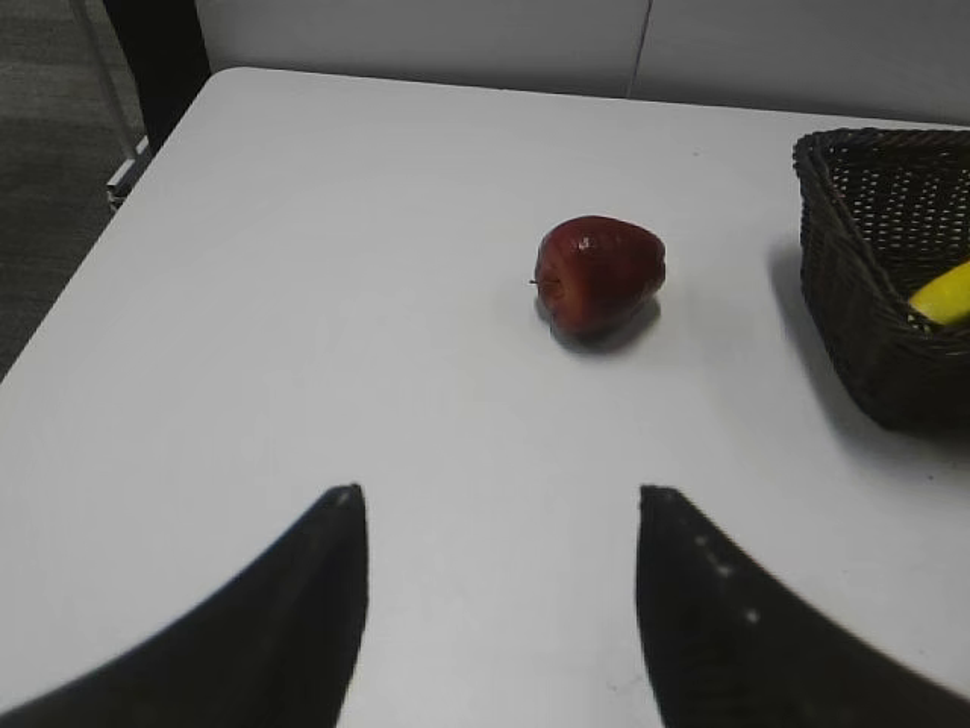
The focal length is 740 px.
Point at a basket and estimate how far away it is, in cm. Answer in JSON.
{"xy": [879, 273], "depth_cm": 39.3}
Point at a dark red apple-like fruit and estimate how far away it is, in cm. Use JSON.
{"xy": [602, 272], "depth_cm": 45.2}
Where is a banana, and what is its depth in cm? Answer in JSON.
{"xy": [948, 293], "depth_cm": 45.2}
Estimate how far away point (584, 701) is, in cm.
33.6
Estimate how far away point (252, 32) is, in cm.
71.5
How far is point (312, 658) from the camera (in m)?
0.091
